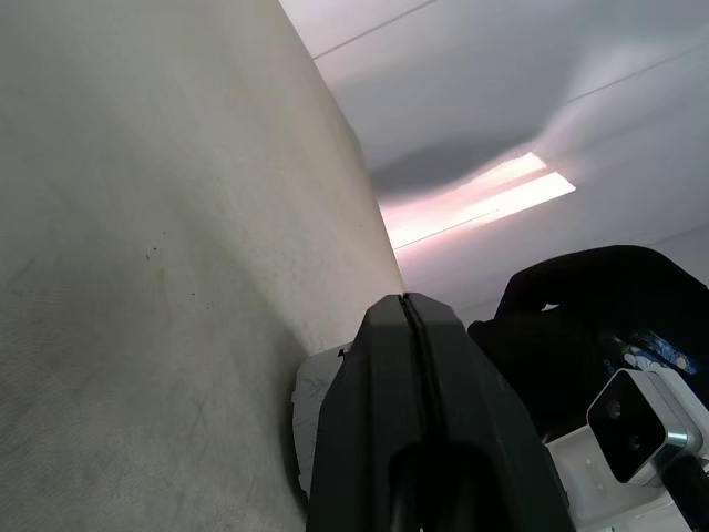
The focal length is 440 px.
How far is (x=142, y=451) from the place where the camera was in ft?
0.36

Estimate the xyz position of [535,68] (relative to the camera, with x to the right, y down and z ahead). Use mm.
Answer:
(364, -402, 870)

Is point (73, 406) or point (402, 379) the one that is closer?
point (402, 379)

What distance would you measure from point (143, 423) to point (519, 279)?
854 mm

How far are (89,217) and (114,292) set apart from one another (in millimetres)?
24

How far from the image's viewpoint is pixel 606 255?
808mm

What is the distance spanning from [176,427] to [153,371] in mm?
17

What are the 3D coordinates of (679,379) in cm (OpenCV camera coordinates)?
(15.3, 5.3, 20.3)

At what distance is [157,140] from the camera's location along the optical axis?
181 millimetres

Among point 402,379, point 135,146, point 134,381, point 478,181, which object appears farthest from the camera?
point 478,181

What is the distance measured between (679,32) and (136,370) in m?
1.12

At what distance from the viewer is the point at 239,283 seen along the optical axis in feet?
0.64

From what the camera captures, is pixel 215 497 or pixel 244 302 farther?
pixel 244 302

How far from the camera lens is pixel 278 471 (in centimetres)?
16.5

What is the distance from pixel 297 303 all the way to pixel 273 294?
28mm

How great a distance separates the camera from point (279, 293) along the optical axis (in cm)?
23.2

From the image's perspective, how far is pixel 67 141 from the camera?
0.13 meters

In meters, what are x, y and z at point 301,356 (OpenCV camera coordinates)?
(-0.027, 0.046, 0.228)

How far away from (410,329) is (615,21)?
1.01m

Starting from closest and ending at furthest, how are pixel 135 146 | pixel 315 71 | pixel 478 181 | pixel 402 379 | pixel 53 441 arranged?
pixel 402 379 → pixel 53 441 → pixel 135 146 → pixel 315 71 → pixel 478 181

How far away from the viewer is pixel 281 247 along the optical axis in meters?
0.26

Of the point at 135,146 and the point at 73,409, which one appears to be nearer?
the point at 73,409

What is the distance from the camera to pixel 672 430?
0.580 ft
